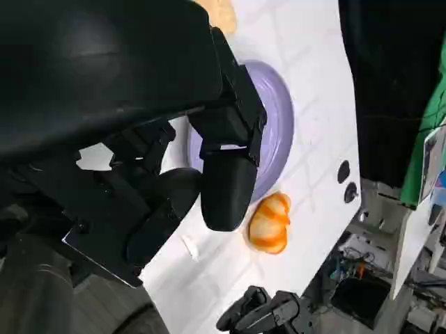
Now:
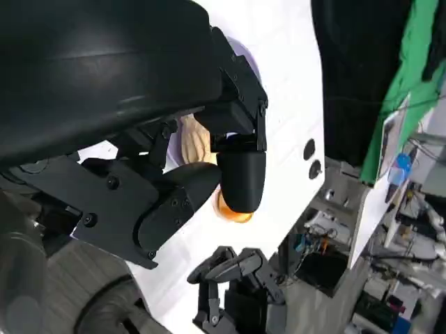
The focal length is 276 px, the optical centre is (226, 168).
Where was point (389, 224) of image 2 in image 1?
[434, 247]
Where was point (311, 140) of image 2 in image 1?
[346, 162]
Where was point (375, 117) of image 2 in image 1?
[415, 134]
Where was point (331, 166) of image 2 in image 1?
[367, 188]
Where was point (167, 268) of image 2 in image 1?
[198, 307]
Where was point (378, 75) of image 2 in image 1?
[414, 90]
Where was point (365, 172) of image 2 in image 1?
[405, 193]
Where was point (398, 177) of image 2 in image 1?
[441, 197]
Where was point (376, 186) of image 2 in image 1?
[418, 208]
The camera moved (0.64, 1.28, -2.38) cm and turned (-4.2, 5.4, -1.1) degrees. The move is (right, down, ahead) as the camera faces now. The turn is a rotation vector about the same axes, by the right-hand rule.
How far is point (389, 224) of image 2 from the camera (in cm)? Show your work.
Match in image 1: (434, 247)
Lens distortion: small
Corrected for the turn = (434, 247) rotated by (4.2, -5.4, 1.1) degrees = (391, 225)
Disparity in x = 391 - 389 = 2 px, too small to triangulate
Depth ≈ 273.4 cm
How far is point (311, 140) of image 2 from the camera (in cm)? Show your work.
Match in image 1: (346, 162)
Lens distortion: small
Corrected for the turn = (346, 162) rotated by (4.2, -5.4, 1.1) degrees = (317, 144)
Disparity in x = 317 - 311 = 6 px, too small to triangulate
Depth ≈ 71.3 cm
